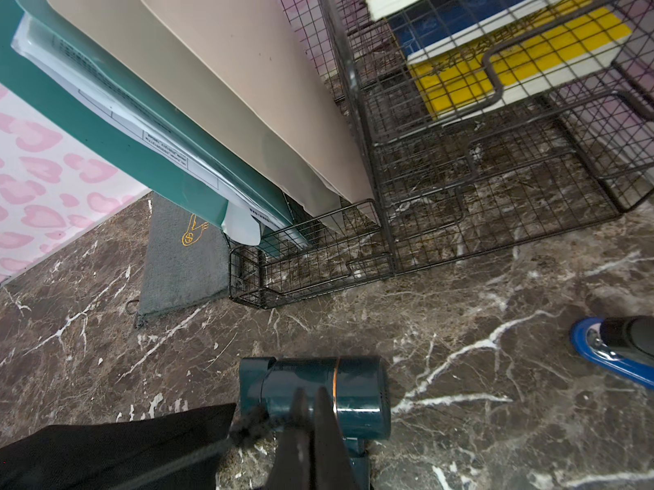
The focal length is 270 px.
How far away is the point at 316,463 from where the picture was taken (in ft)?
0.214

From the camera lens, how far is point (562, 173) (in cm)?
32.0

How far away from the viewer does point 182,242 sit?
1.496 ft

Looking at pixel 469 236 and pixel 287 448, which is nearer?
pixel 287 448

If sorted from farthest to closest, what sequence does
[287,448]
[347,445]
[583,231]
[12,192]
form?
[12,192] → [583,231] → [347,445] → [287,448]

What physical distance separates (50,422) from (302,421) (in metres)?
0.602

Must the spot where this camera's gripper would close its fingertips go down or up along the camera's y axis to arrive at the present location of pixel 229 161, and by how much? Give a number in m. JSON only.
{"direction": "up", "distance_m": 0.114}

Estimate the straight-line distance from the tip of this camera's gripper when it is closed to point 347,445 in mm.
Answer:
200

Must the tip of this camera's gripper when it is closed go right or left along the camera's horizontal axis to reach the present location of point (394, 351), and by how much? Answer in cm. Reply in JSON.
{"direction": "right", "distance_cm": 7.8}

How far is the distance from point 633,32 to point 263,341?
1.434ft

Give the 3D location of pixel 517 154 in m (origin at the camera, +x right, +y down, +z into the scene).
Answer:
(0.224, -0.099, 0.342)

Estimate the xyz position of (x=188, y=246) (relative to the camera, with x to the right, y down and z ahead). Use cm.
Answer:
(-23.5, 0.2, 44.9)

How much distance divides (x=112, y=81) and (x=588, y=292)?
0.406 meters

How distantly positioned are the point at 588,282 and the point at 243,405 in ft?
1.186

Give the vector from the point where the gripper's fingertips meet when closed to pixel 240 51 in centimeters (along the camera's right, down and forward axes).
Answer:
(-5.0, -16.6, 7.7)

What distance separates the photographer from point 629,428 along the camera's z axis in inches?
9.29

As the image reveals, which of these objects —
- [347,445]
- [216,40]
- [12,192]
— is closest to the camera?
[216,40]

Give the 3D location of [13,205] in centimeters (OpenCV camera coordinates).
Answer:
(-63.2, -7.4, 50.8)

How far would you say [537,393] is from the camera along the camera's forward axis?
259mm

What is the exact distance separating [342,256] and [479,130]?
231mm

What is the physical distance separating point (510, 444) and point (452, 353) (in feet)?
0.256

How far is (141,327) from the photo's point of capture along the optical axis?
42.7 cm

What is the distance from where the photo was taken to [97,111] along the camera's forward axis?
0.157m

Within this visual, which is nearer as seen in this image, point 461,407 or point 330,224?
point 461,407

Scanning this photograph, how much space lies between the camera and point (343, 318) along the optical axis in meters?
0.334

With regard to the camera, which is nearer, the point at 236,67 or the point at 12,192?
the point at 236,67

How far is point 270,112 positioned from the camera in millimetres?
187
